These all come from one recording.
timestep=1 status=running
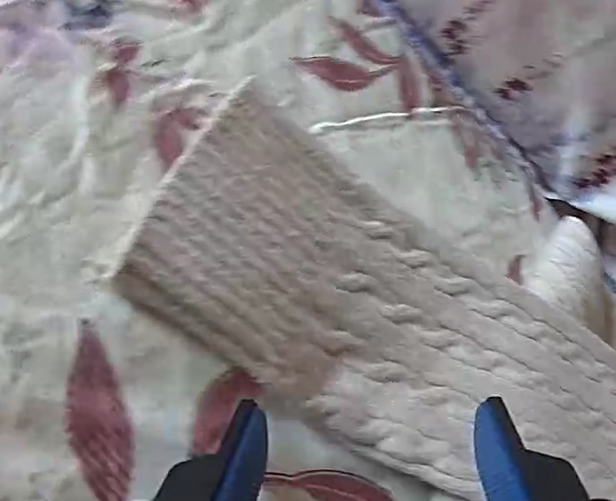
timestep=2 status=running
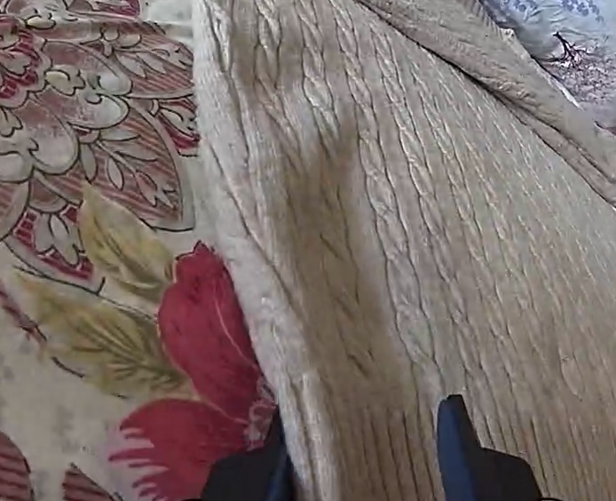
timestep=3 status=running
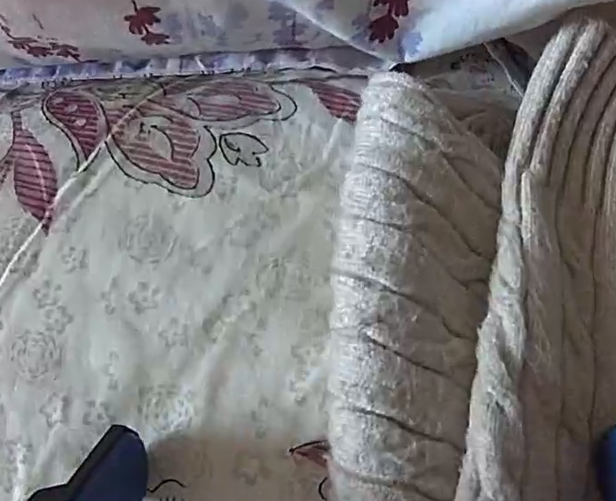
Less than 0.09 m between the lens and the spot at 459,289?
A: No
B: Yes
A
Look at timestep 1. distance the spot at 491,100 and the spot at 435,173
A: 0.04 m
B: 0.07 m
A
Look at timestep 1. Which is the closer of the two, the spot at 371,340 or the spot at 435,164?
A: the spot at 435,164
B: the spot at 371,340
B
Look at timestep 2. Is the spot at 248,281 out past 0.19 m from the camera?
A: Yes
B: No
B
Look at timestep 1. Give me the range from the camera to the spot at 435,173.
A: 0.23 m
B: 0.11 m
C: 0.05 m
A
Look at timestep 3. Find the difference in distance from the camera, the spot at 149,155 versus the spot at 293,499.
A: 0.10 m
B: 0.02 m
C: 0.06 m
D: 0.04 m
D
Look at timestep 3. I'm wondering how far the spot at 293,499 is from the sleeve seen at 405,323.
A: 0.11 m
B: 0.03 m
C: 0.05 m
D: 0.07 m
C
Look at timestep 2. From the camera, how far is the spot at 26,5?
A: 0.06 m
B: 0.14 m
B
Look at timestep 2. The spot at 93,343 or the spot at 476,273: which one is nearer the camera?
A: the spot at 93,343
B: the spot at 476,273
A
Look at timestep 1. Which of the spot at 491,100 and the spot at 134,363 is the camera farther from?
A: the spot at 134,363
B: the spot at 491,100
B
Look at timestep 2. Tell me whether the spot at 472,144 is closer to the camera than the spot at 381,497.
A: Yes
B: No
B
